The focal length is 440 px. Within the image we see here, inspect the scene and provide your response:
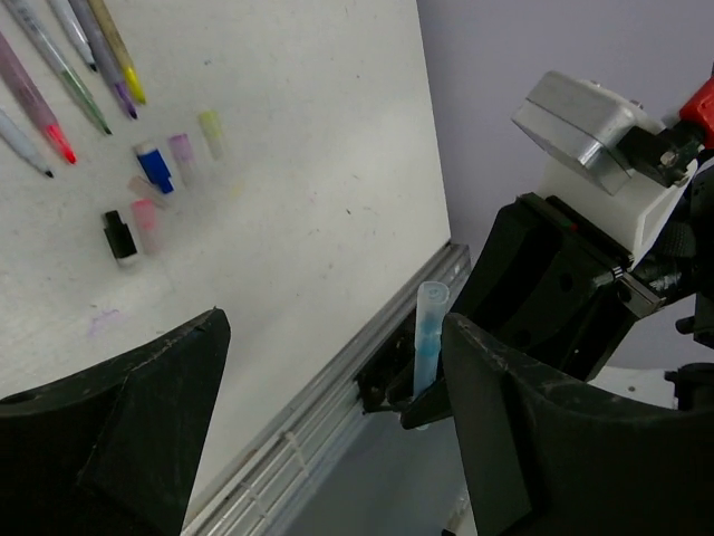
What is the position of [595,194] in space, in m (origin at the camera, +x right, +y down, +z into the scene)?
(0.105, -0.033, 0.185)

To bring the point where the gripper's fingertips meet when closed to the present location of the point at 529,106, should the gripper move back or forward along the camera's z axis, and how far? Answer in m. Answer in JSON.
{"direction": "forward", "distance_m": 0.020}

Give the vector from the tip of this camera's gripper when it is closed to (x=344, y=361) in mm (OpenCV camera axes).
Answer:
(0, 96, 409)

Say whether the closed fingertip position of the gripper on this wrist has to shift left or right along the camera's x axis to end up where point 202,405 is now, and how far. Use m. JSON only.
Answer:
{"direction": "left", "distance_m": 0.037}

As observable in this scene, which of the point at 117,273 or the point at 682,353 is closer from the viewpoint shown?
the point at 117,273

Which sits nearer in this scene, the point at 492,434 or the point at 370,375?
the point at 492,434

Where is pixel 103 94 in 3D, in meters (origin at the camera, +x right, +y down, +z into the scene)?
(-0.170, -0.124, 0.301)

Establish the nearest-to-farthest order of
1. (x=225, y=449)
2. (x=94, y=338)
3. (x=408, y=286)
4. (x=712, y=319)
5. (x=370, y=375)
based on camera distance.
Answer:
(x=712, y=319) < (x=94, y=338) < (x=225, y=449) < (x=370, y=375) < (x=408, y=286)

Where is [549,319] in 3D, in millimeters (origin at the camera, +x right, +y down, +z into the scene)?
(87, 21, 190)

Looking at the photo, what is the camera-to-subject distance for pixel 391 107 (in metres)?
0.604

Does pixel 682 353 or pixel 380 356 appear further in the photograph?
pixel 682 353

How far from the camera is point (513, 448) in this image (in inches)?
3.23

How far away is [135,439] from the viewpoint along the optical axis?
87mm

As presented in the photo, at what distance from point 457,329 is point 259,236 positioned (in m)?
0.329

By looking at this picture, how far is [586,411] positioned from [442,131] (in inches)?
29.19

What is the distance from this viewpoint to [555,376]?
0.089 m

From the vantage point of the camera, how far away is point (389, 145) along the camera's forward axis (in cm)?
60.8

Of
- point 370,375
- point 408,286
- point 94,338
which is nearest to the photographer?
point 94,338

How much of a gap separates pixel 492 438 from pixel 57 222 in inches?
11.83

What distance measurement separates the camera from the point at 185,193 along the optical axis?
36.0 cm

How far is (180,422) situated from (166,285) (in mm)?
265

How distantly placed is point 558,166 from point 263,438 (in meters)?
0.385

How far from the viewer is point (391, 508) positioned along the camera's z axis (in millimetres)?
691

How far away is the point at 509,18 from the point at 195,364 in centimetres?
69.1

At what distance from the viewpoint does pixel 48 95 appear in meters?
0.275

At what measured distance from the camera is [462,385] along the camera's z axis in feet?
0.392

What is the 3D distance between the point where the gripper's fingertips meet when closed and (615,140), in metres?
0.116
